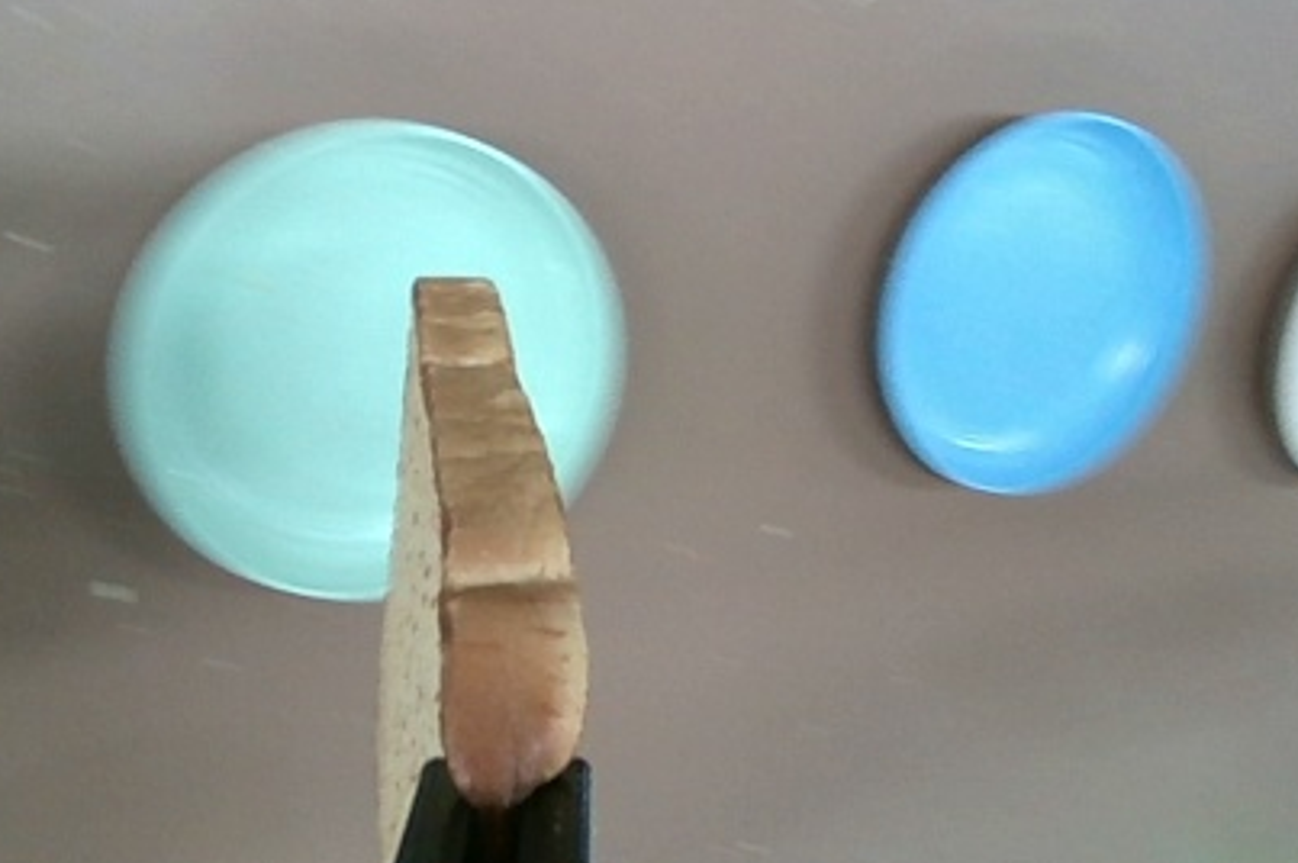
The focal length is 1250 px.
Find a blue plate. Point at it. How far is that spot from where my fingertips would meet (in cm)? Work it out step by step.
Where the fingertips would meet: at (502, 830), depth ≈ 16.4 cm
Blue plate: at (1045, 281), depth ≈ 64.3 cm
Forward = object depth - fingertip depth = 64.3 - 16.4 = 47.9 cm
Right of the fingertips ≈ 25.0 cm
Down from the fingertips ≈ -10.2 cm
Distance = √(forward² + right² + down²) = √(47.9² + 25.0² + (-10.2)²) = 55.0 cm
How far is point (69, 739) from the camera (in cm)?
52.0
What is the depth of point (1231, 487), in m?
0.751
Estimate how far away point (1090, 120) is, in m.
0.615
